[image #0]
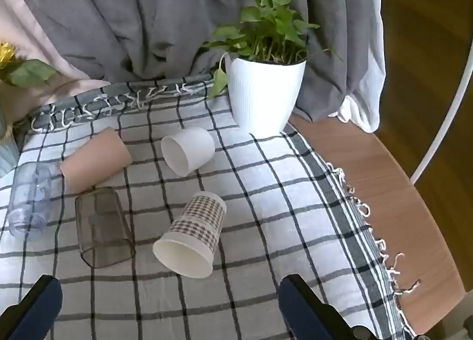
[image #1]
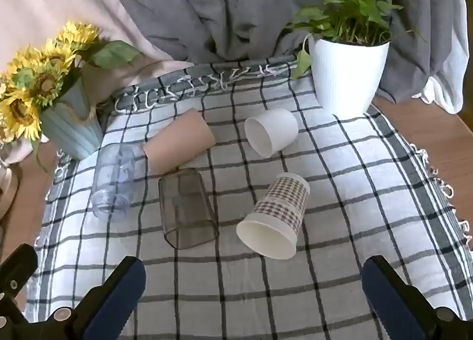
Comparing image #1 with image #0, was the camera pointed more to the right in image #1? No
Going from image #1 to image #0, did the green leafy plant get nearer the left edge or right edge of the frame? Left edge
